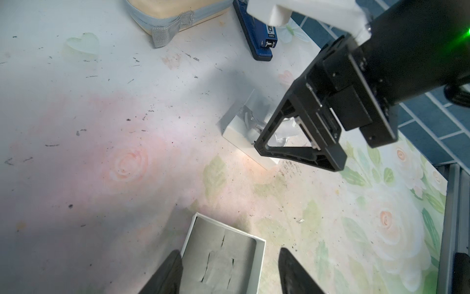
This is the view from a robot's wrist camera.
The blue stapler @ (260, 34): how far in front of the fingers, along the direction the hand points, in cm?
25.7 centimetres.

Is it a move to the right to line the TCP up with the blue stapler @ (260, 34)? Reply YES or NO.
YES.

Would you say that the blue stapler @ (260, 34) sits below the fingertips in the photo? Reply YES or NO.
NO.

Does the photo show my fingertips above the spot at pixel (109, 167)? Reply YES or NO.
NO.

